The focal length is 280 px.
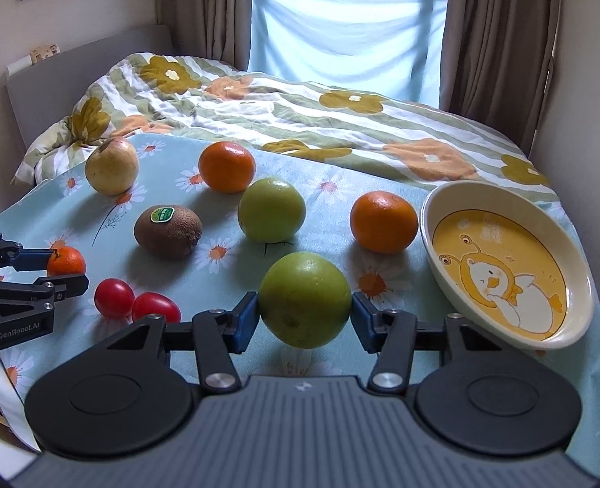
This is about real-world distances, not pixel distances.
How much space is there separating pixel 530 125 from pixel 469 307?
1390 millimetres

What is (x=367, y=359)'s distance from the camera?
0.171m

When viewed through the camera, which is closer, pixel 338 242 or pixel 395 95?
pixel 338 242

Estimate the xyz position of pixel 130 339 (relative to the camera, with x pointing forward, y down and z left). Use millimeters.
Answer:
(75, 31, 54)

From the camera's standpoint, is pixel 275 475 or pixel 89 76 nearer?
pixel 275 475

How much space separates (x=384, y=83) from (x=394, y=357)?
1607 mm

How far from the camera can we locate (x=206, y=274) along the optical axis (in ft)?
0.714

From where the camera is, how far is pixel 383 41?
3.847ft

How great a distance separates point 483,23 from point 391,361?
1.492 metres

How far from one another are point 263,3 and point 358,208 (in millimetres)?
1679

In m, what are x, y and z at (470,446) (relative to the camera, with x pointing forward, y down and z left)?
(0.034, 0.037, -0.030)

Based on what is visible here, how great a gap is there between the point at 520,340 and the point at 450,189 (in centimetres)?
17.0

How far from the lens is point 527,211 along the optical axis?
24.4cm

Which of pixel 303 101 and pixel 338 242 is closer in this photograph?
pixel 338 242

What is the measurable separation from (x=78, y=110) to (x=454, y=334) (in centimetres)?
138.7

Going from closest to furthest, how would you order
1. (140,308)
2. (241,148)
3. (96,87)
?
1. (140,308)
2. (241,148)
3. (96,87)

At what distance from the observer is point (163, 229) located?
8.20 inches

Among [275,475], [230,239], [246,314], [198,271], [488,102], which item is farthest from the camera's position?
[488,102]

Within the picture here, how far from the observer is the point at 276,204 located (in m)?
0.217

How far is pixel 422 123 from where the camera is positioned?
2.994 ft

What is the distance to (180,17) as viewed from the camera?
1.187m

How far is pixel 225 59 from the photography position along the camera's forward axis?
4.646 ft

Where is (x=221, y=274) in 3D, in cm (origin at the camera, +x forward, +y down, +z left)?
(21.9, 2.4, 6.2)
